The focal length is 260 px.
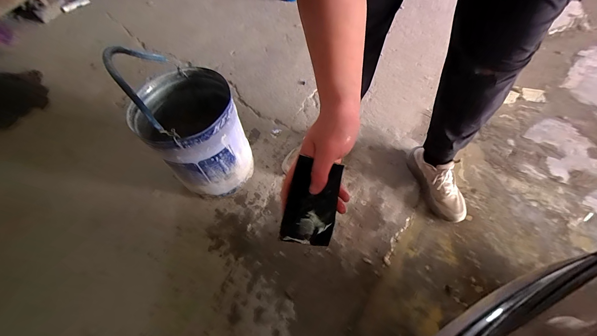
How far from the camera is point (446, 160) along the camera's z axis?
81.5 centimetres

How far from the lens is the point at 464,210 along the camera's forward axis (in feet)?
2.737

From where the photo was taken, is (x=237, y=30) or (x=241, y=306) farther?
(x=237, y=30)

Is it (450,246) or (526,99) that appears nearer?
(450,246)

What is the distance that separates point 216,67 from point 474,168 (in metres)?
1.223

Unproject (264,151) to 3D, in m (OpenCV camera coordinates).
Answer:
(-0.132, -0.065, 1.010)

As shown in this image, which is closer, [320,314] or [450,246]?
[320,314]

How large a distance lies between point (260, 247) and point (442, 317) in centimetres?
55.9

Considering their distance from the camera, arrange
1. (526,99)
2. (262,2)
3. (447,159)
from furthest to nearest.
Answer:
(262,2), (526,99), (447,159)

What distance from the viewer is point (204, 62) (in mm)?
1311

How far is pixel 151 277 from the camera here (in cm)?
90.2

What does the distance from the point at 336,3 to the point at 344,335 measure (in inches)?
30.22

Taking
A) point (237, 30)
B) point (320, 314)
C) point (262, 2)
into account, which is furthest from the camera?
point (262, 2)

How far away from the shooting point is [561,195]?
2.888 ft

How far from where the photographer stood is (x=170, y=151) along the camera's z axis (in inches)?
25.61

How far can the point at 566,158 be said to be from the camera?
96.4 centimetres

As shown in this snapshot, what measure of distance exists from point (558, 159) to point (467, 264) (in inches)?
23.29

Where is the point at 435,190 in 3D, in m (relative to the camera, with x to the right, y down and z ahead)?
(0.454, 0.074, 0.851)

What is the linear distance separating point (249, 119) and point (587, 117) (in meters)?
1.403

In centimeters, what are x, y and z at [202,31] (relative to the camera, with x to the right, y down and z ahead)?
(-55.6, -79.0, 149.1)

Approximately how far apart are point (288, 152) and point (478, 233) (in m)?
0.698

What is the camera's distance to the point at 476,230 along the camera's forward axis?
0.836 m

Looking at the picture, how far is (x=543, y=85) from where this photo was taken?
3.894 ft
